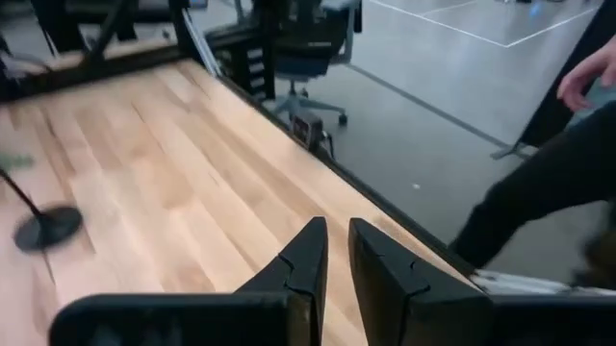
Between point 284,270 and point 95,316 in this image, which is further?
point 284,270

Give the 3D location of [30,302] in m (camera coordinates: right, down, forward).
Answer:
(-0.281, 0.126, 0.309)

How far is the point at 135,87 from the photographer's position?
1.962 feet

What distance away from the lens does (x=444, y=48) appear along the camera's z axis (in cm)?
260.9

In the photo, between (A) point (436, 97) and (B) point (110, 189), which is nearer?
(B) point (110, 189)

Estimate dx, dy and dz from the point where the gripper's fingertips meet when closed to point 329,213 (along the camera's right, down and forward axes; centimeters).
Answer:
(1.5, 3.2, 31.2)

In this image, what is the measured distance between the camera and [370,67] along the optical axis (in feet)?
7.358

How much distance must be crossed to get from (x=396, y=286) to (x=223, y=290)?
1.020 ft

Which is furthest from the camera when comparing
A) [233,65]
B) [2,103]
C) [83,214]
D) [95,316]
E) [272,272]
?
[233,65]

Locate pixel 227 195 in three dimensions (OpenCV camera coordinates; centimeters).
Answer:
(-11.4, 2.7, 42.8)

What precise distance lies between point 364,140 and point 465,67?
1317 mm

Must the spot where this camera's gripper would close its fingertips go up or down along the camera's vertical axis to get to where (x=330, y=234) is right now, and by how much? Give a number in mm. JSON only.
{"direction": "down", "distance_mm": 56}

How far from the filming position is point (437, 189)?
143.9 centimetres

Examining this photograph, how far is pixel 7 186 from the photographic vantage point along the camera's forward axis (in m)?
0.404

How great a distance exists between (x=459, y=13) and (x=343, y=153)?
92.69 inches

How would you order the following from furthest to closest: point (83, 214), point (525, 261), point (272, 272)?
point (525, 261) → point (83, 214) → point (272, 272)

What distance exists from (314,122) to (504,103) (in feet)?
6.685

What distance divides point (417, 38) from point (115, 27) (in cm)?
260.7

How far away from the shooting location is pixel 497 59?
250.7 centimetres

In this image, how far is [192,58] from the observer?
708mm

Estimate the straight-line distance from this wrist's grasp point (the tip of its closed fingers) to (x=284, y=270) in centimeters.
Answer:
4.5

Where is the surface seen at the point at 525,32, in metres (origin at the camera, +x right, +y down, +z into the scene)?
(1.872, -1.261, 2.694)

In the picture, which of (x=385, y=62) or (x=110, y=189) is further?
(x=385, y=62)

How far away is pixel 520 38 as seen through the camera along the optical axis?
2.669m

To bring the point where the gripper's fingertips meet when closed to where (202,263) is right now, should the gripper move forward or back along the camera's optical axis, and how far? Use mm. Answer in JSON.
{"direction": "forward", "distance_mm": 246}

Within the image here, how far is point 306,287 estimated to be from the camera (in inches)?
2.39

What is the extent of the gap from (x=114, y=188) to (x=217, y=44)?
1.685ft
